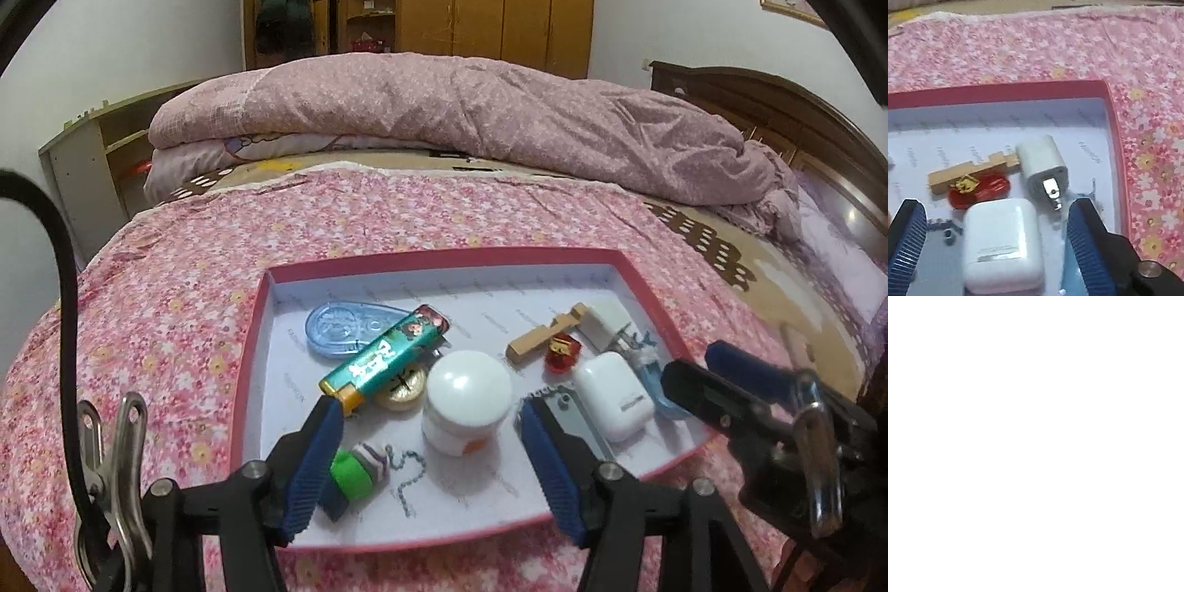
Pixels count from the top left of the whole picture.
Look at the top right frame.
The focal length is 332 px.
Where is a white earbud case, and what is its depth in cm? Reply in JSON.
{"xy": [1001, 252], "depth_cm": 15.9}
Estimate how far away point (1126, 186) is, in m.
0.16
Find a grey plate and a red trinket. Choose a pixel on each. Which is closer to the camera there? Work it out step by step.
Grey plate: at (937, 279), depth ≈ 17.3 cm
Red trinket: at (980, 190), depth ≈ 20.6 cm
Depths: 17.3 < 20.6
Answer: grey plate
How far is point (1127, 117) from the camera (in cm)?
23.3
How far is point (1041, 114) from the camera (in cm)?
25.3
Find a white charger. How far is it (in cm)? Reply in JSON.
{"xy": [1044, 171], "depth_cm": 18.7}
